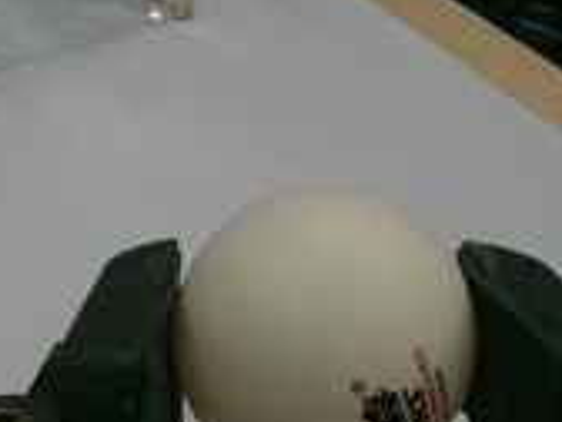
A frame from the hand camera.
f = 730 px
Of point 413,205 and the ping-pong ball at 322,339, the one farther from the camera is point 413,205.
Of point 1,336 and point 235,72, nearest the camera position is point 1,336.
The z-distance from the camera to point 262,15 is 16.3in.
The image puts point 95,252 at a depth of 10.5in.
